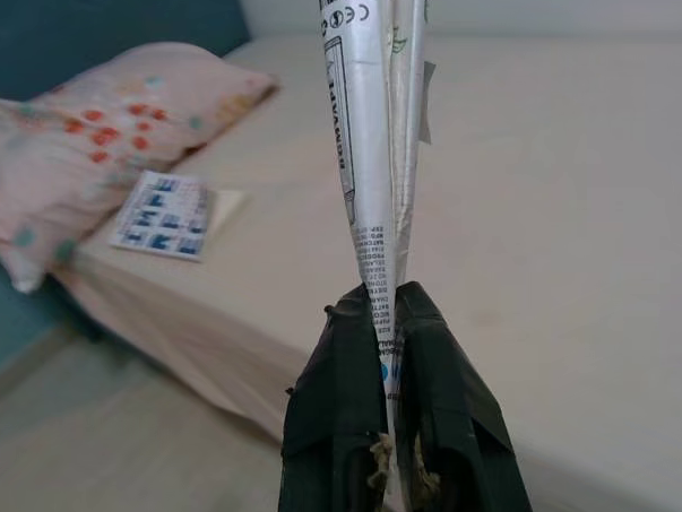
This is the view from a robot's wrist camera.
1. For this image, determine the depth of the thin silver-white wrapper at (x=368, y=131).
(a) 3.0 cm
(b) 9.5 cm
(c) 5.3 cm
(b) 9.5 cm
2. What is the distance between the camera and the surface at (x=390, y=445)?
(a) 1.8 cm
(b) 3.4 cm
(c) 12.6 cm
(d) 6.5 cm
(d) 6.5 cm
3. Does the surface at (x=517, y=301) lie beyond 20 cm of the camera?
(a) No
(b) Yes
(b) Yes
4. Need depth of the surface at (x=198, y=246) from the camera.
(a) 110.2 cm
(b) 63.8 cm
(b) 63.8 cm
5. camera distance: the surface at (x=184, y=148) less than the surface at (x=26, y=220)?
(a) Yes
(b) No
(b) No
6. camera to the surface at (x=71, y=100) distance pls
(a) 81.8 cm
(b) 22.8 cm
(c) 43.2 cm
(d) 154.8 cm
(a) 81.8 cm
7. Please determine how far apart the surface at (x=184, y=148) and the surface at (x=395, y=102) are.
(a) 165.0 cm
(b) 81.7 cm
(b) 81.7 cm
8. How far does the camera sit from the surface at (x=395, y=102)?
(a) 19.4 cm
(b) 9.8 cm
(b) 9.8 cm
